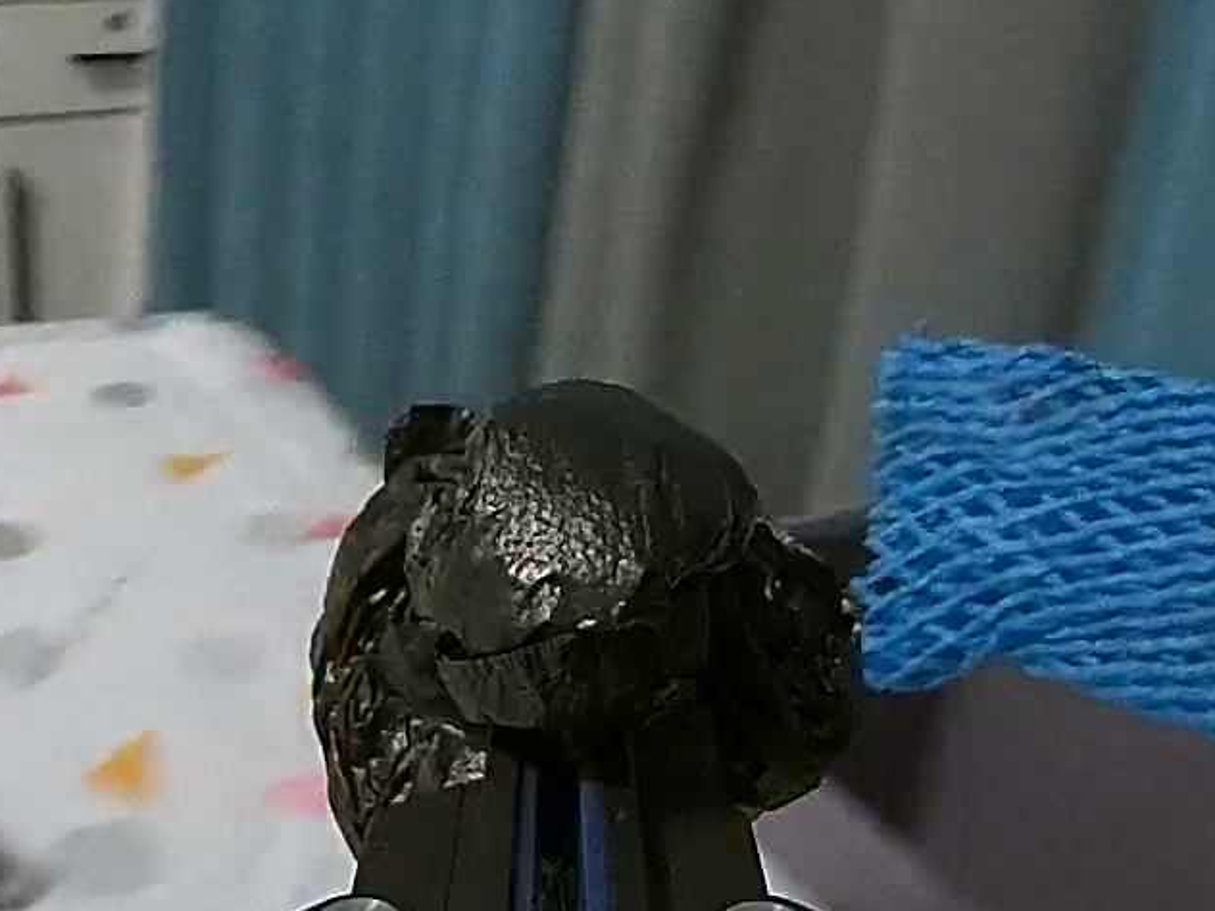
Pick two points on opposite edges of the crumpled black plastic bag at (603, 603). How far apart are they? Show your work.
Real size ≈ 5.7 cm
Endpoints: (318, 621), (843, 588)
Apparent size = √((843 − 318)² + (621 − 588)²) = 526 px
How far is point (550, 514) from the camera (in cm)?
10.5
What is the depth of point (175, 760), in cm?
33.4
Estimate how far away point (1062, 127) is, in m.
0.441
